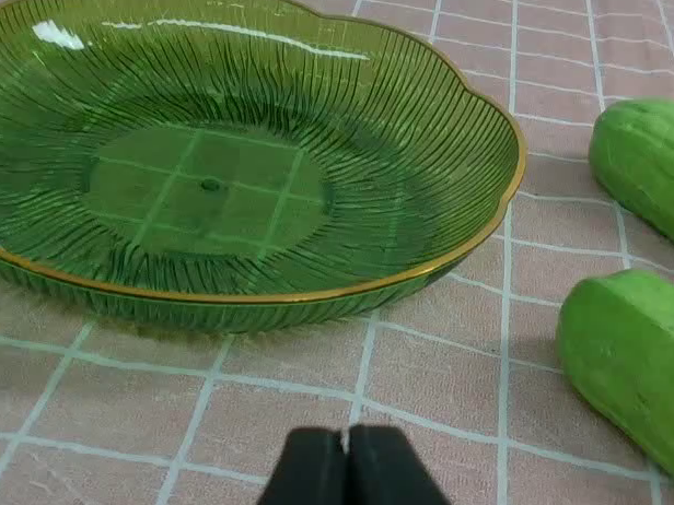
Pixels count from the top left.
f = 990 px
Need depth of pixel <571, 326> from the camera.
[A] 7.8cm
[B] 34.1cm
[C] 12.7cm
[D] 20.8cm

B

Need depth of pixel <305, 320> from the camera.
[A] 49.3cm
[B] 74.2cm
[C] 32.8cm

C

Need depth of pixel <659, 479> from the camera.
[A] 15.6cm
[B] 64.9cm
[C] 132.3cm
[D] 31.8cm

D

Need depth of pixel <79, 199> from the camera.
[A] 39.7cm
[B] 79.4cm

A

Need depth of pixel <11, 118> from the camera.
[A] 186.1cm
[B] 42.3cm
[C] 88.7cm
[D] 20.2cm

B

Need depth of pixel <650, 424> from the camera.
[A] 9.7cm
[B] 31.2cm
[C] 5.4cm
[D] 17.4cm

B

